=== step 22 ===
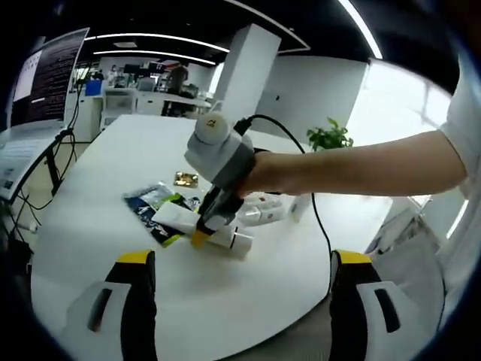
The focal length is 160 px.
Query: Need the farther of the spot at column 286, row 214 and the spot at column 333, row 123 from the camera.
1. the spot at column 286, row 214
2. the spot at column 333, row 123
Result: 2.
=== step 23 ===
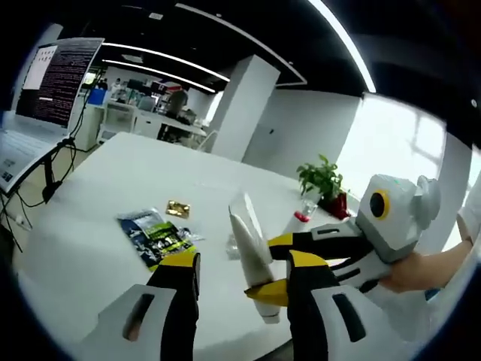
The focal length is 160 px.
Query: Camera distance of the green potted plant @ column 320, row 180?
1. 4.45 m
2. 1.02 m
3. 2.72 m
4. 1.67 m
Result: 2.
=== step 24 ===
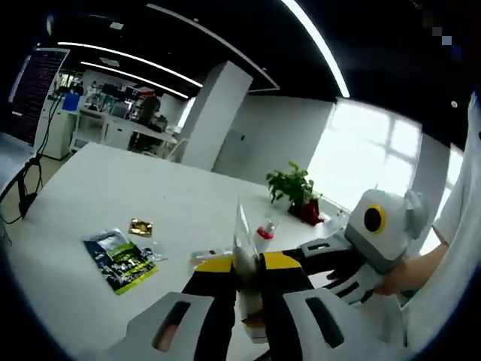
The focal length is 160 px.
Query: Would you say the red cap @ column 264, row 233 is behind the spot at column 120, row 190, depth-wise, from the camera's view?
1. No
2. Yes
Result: 1.
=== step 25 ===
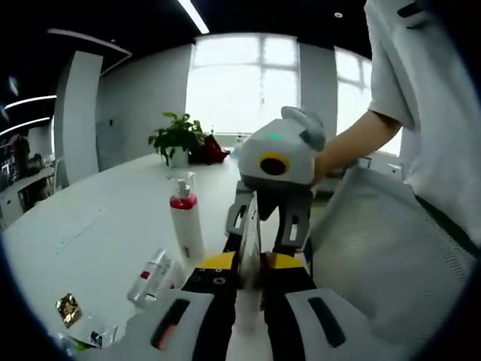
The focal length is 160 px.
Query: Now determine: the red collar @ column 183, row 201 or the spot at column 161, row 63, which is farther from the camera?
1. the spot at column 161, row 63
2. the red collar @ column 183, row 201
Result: 1.
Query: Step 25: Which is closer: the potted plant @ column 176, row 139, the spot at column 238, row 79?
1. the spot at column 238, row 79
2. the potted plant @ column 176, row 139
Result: 2.
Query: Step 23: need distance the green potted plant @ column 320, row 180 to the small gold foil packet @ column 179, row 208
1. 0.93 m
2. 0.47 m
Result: 1.
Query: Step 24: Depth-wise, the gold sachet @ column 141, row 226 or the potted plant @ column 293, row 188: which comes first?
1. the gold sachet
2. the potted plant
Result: 1.
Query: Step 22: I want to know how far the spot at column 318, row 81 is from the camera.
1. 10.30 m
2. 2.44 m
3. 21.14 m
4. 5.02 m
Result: 2.
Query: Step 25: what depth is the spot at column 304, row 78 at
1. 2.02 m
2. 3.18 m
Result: 1.
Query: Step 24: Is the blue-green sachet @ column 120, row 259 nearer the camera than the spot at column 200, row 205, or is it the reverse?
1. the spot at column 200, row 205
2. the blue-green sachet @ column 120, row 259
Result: 2.
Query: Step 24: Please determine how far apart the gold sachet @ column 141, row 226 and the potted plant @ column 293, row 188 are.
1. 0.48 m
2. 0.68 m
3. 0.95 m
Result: 3.
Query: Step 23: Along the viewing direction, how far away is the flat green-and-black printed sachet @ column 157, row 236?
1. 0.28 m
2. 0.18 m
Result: 1.
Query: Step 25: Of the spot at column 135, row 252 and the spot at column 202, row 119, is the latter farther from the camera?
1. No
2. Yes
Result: 2.
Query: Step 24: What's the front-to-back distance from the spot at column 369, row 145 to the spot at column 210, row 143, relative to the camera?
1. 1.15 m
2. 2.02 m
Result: 1.
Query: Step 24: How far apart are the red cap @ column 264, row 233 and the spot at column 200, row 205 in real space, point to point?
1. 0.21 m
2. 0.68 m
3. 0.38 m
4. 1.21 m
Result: 3.
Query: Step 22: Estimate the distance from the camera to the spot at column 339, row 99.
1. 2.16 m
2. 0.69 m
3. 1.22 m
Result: 1.
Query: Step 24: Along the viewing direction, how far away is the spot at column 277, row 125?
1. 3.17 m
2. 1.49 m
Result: 1.
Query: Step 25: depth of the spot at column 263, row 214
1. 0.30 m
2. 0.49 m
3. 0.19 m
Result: 3.
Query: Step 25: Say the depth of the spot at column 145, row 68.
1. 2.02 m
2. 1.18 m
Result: 1.
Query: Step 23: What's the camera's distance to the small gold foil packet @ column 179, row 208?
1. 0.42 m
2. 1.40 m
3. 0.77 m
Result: 1.
